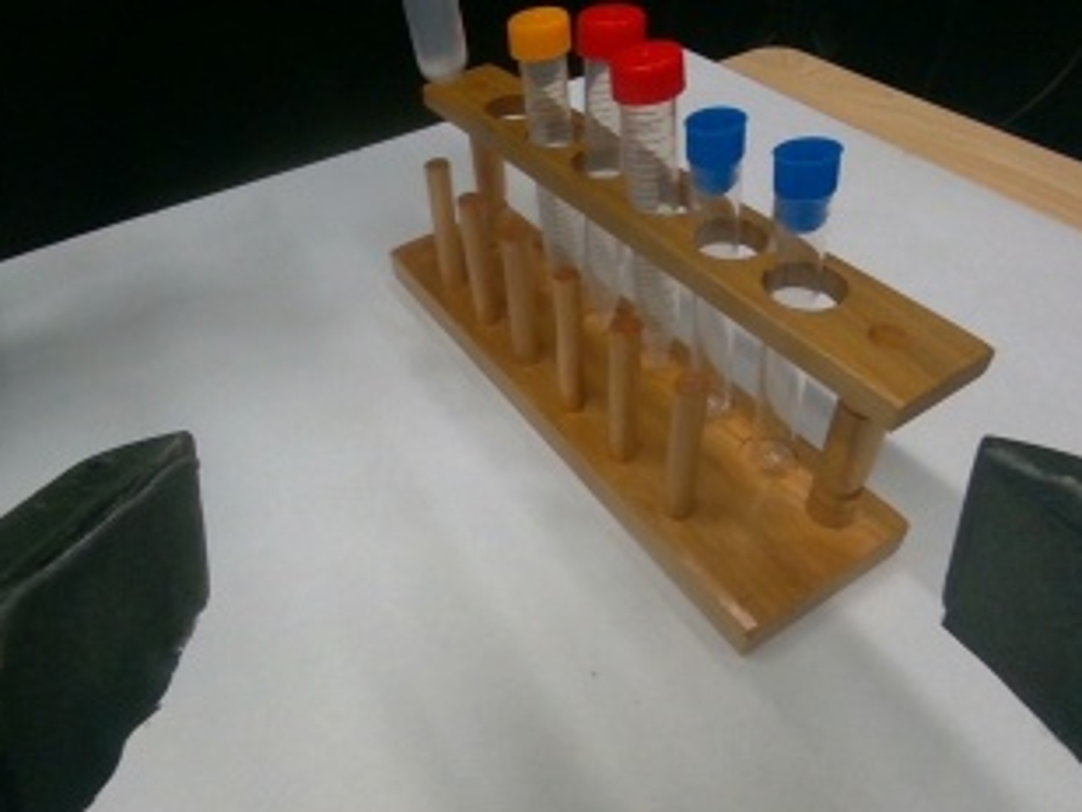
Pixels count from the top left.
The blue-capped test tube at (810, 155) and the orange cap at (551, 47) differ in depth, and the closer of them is the blue-capped test tube.
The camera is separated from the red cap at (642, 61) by 21 centimeters.
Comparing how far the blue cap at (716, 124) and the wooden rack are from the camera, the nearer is the blue cap.
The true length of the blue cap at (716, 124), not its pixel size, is 2 centimeters.
